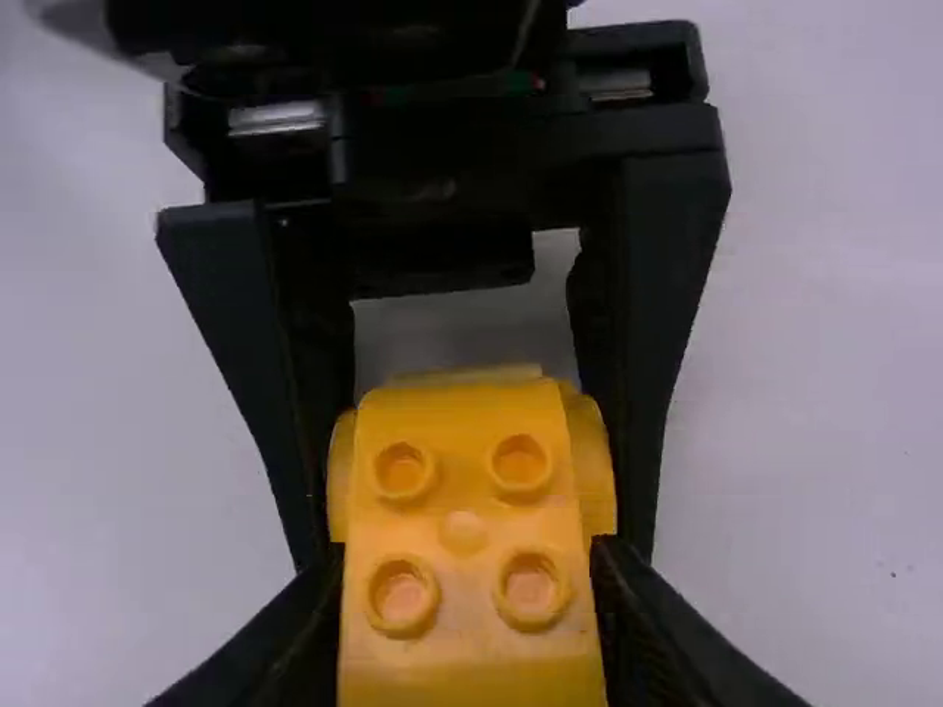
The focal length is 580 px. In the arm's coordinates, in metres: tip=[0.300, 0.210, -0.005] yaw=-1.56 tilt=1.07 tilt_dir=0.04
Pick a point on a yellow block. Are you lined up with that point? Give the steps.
Yellow block: at (463, 511)
Going straight down, the gripper lands at: (477, 572)
Offset right in the image: about -0.001 m
Offset up in the image: about 0.003 m
Image right, in the arm's axes = (cos(yaw), sin(yaw)) = (cos(-1.56), sin(-1.56)) = (0.011, -1.000)
Image up, in the arm's axes = (-sin(yaw), cos(yaw)) = (1.000, 0.011)
Move = offset right * image right + offset up * image up = -0.001 * (0.011, -1.000) + 0.003 * (1.000, 0.011) = (0.003, 0.001) m
New position = tip + move = (0.300, 0.210) + (0.003, 0.001) = (0.303, 0.211) m
Distance to move = sqrt(0.003^2 + 0.001^2) = 0.003 m
Lined up (within 0.02 m)? 0.003 < 0.02, so yes
